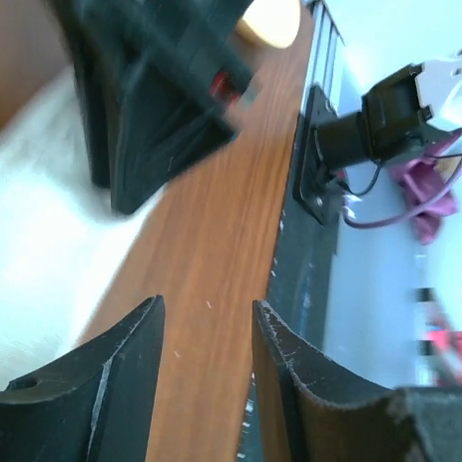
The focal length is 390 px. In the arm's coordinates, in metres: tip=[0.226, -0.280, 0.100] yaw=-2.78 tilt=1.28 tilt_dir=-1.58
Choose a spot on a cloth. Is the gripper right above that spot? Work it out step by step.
Cloth: pixel (14, 254)
Spot straight below the gripper: (78, 317)
Gap right in the picture ≈ -0.036 m
Gap up in the picture ≈ 0.027 m
Picture right, in the arm's axes = (cos(yaw), sin(yaw)) = (cos(-2.78), sin(-2.78)) = (-0.935, -0.354)
Picture up, in the arm's axes = (-sin(yaw), cos(yaw)) = (0.354, -0.935)
Move = gap right × picture right + gap up × picture up = -0.036 × (-0.935, -0.354) + 0.027 × (0.354, -0.935) = (0.043, -0.013) m
Target = tip + move = (0.226, -0.280) + (0.043, -0.013) = (0.269, -0.293) m
Length of the move = √(0.043² + (-0.013)²) = 0.045 m
Lined up (within 0.02 m)? 0.045 ≥ 0.02, so no
